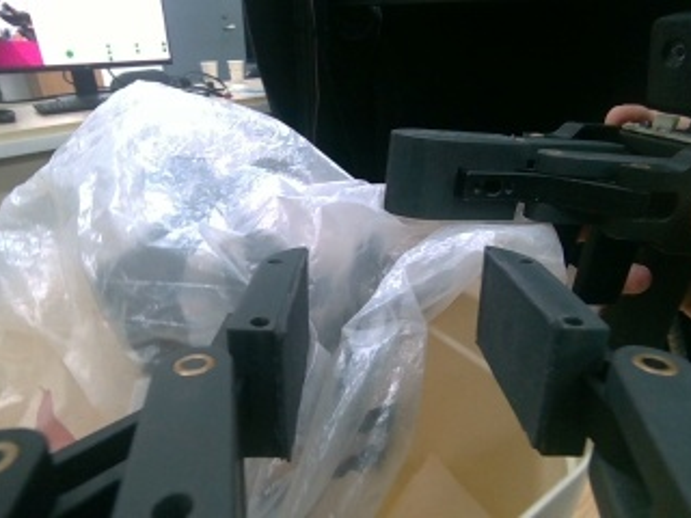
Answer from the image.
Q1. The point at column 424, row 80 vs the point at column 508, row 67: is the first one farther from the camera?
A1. yes

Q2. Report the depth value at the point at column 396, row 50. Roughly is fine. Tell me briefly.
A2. I'd say 1.4 metres.

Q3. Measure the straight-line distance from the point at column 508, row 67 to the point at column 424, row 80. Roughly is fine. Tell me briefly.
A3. Around 0.3 metres.

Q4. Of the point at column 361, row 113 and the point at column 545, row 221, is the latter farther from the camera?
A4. no

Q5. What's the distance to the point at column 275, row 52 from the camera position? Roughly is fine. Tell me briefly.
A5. Its depth is about 1.4 metres.

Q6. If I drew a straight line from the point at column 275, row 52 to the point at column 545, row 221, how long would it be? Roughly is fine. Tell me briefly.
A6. ~1.4 metres

